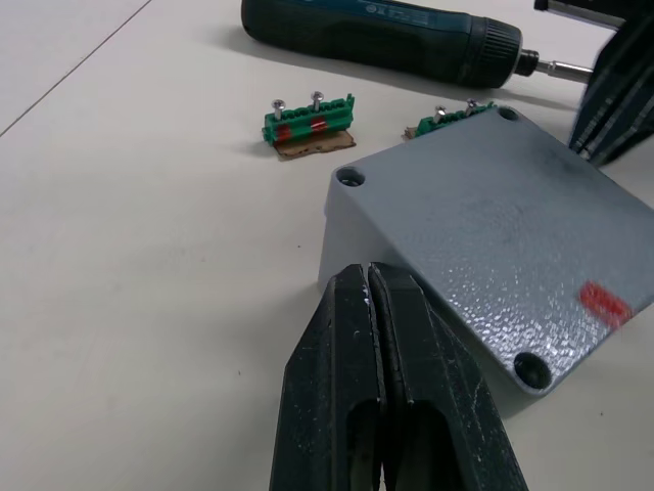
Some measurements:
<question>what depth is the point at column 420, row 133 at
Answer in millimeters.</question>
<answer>203</answer>
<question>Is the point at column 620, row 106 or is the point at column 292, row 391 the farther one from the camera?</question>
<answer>point at column 620, row 106</answer>
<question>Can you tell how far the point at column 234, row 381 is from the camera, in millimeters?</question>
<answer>124</answer>
